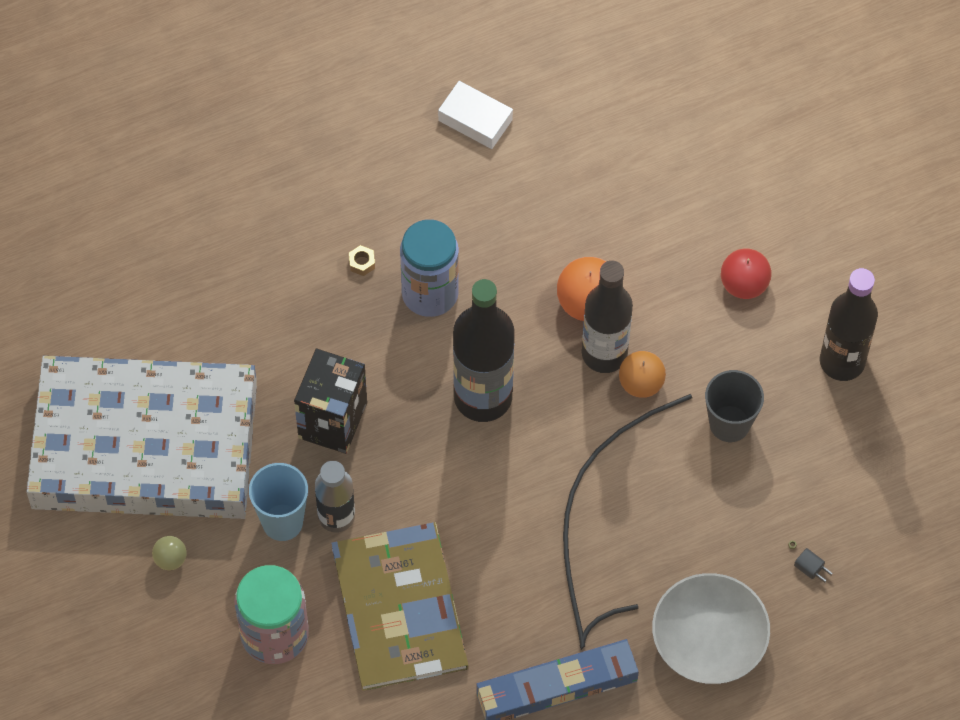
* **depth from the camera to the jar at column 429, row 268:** 4.13 m
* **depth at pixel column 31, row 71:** 4.41 m
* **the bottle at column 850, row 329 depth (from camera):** 4.09 m
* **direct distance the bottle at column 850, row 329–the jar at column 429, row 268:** 0.53 m
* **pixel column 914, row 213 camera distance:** 4.32 m
